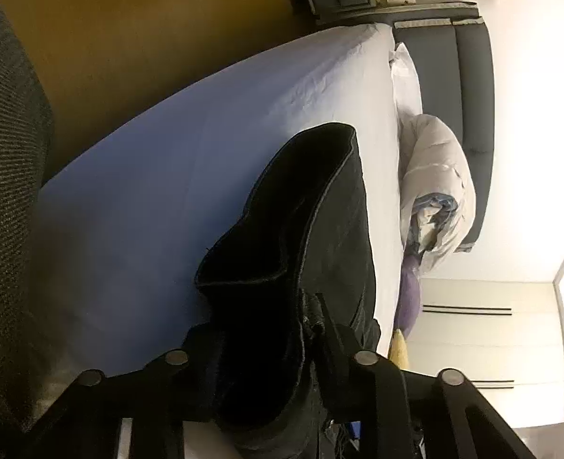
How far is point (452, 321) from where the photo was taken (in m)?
2.650

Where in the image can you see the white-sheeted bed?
(194, 168)

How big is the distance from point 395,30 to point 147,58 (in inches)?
62.62

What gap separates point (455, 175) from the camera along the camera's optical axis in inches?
44.29

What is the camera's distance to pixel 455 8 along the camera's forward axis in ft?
4.113

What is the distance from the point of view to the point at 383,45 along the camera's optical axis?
1109 mm

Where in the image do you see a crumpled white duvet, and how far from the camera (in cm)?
(436, 177), 108.6 cm

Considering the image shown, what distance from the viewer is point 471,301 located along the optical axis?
2.774 metres

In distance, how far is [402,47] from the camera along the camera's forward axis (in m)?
1.493

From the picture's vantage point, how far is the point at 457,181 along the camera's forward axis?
3.682ft

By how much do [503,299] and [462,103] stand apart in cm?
232.4

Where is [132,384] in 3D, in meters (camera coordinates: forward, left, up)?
(0.066, 0.041, -0.043)

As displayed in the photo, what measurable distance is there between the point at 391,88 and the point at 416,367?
2.559m

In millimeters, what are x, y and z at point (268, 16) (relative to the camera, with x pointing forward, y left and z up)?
(1202, 60, 1066)

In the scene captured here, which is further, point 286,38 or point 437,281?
point 437,281

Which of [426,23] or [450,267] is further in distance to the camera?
[450,267]

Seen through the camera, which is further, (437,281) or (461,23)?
(437,281)

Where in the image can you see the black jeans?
(318, 225)

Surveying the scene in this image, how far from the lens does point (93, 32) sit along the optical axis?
0.514 m

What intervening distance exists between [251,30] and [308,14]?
831mm
